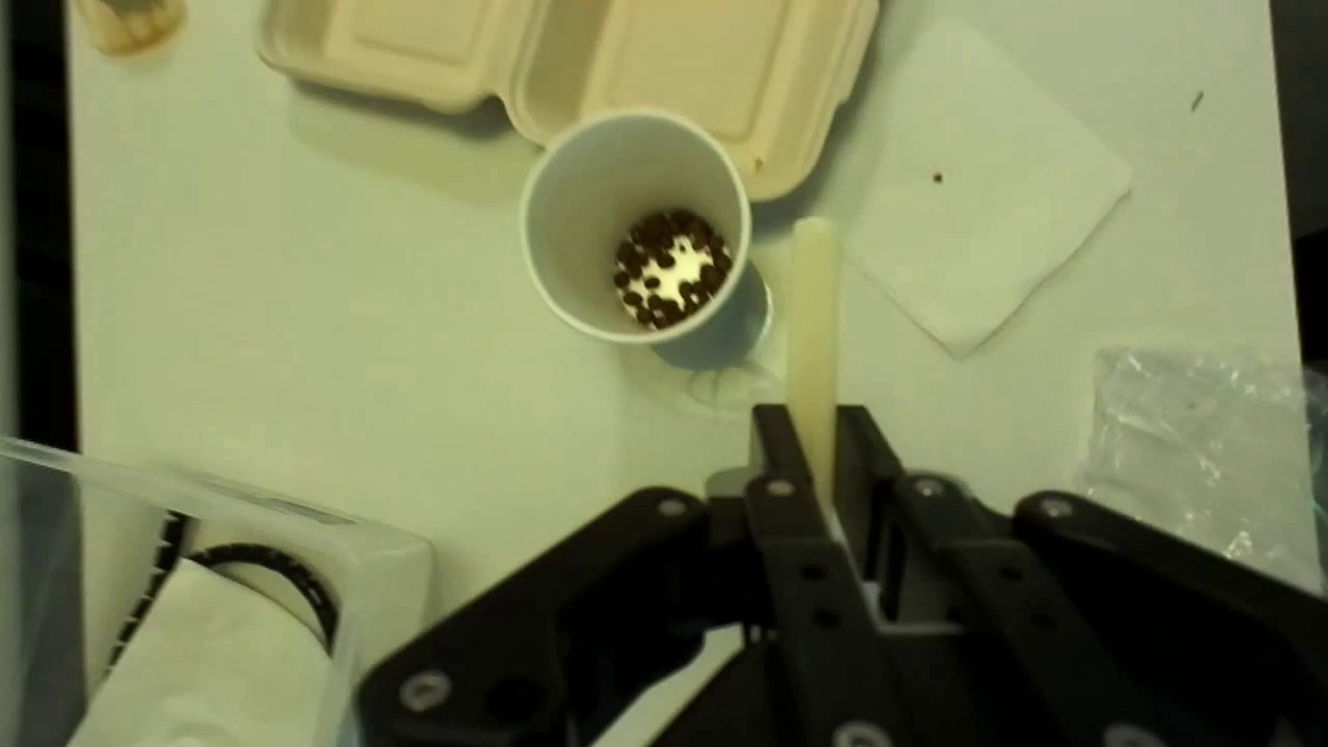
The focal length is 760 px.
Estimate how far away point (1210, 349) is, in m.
0.356
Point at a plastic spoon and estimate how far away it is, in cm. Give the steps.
Position in the image: (814, 312)
Opposite edges: (786, 365), (838, 366)
Apparent size = √((838 - 786)² + (366 - 365)²) = 52 px
Physical size ≈ 1.1 cm
Distance from the camera = focal length · physical size / apparent size = 760 · 1.1 / 52 = 16.1 cm
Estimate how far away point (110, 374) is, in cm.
45.4
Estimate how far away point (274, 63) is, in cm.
40.2
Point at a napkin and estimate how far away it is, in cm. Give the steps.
Position in the image: (987, 228)
Opposite edges: (873, 281), (1043, 89)
Apparent size = √((1043 - 873)² + (281 - 89)²) = 256 px
Physical size ≈ 12.3 cm
Distance from the camera = focal length · physical size / apparent size = 760 · 12.3 / 256 = 36.5 cm
